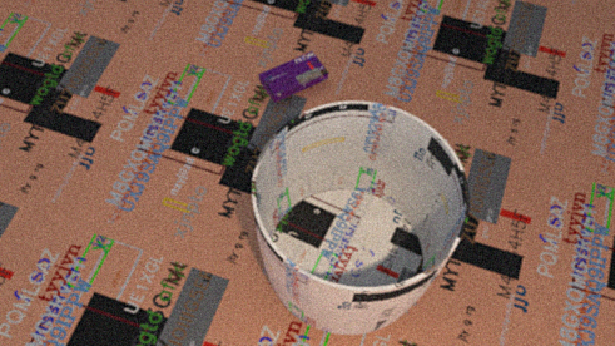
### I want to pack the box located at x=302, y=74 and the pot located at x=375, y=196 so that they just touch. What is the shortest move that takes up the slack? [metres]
0.092

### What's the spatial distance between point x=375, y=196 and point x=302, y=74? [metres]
0.127

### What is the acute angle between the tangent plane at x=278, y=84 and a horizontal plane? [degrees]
1

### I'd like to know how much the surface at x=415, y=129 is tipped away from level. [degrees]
89

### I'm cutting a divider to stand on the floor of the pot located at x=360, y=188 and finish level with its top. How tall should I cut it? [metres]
0.101

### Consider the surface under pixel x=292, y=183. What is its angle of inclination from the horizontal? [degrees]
85

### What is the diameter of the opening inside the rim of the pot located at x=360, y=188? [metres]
0.127

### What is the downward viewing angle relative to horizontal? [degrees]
59

